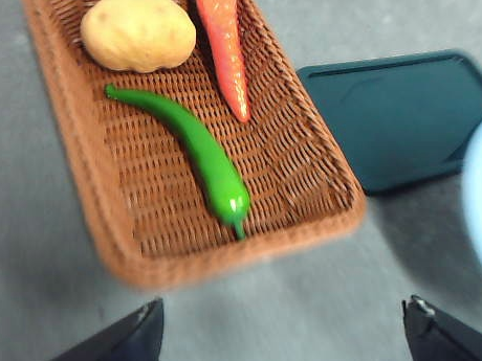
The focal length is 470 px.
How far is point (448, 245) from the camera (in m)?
0.445
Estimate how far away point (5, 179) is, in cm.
35.4
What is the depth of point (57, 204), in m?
0.355
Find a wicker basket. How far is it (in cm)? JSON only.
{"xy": [110, 205], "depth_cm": 30.4}
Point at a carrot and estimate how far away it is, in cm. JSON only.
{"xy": [223, 34], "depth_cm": 41.9}
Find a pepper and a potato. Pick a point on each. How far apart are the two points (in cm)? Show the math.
Pepper: at (190, 149), depth ≈ 37.3 cm
Potato: at (137, 31), depth ≈ 38.3 cm
Offset across the image ≈ 10.5 cm
Depth offset = 38.3 - 37.3 = 1.0 cm
Distance = √(offset across the image² + depth offset²) = √(10.5² + 1.0²) = 10.5 cm
